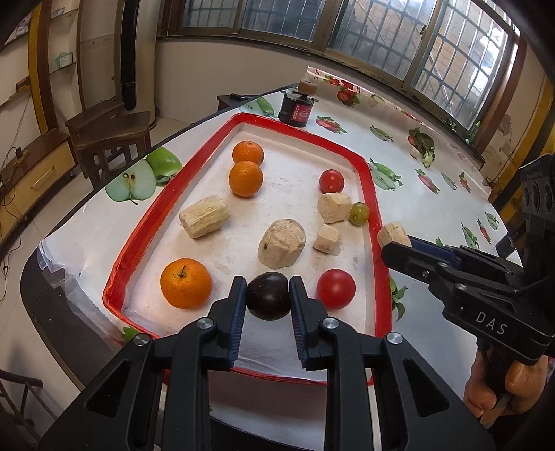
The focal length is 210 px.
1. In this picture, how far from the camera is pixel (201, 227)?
Estimated at 16.2 centimetres.
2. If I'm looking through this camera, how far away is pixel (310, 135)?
Around 28.9 centimetres.
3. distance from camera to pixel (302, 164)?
The camera is 28.0 centimetres from pixel (302, 164).
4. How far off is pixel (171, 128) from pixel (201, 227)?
My estimate is 194.3 centimetres.
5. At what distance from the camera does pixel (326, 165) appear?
The camera is 29.7 centimetres from pixel (326, 165).
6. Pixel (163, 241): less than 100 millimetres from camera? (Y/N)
N
